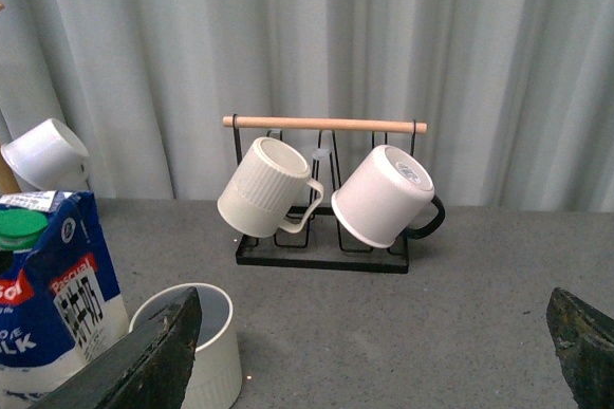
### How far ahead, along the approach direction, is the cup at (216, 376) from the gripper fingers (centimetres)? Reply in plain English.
The along-axis distance from the fingertips to the cup at (216, 376) works out to 14.7 centimetres.

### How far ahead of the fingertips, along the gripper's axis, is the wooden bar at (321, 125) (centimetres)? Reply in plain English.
Ignoring sideways offset, the wooden bar at (321, 125) is ahead of the fingertips along the approach axis by 41.8 centimetres.

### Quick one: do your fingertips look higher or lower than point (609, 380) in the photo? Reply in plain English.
The fingertips are higher in the photo.

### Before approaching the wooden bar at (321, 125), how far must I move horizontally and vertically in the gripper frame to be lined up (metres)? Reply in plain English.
The alignment correction needed for the wooden bar at (321, 125) in the gripper's own frame is 0.022 metres to the left and 0.105 metres down.

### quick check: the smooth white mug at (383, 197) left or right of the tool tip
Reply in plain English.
For alignment with the smooth white mug at (383, 197), the direction of travel is right.

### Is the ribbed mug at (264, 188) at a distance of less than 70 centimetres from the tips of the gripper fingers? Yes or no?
Yes.

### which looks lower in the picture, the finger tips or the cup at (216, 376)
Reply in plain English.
In the picture, the cup at (216, 376) appears lower than the finger tips.

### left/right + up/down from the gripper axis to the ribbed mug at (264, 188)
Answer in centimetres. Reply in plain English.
The in-plane displacement from the gripper axis to the ribbed mug at (264, 188) amounts to 8.4 centimetres to the left and 15.1 centimetres down.

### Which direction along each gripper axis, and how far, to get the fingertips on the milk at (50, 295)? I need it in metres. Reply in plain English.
Using the gripper's own axes, the move from the fingertips to the milk at (50, 295) is 0.182 metres to the left, 0.108 metres down and 0.118 metres forward.

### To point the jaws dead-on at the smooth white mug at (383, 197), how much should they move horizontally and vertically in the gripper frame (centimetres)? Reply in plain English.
The sideways and vertical offset from the gripper's axis to the smooth white mug at (383, 197) is 4.6 centimetres to the right and 15.0 centimetres down.

